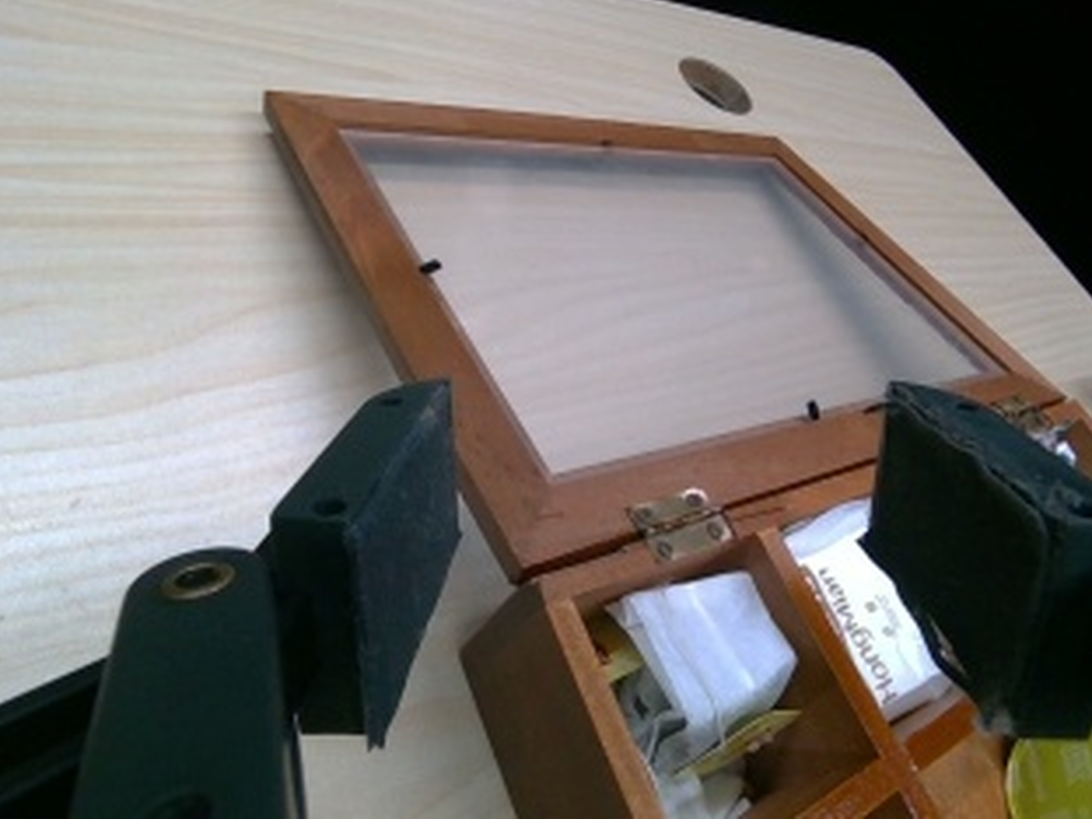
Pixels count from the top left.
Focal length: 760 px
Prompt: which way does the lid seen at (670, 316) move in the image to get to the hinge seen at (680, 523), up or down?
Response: Down

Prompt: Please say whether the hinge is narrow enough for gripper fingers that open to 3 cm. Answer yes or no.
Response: Yes

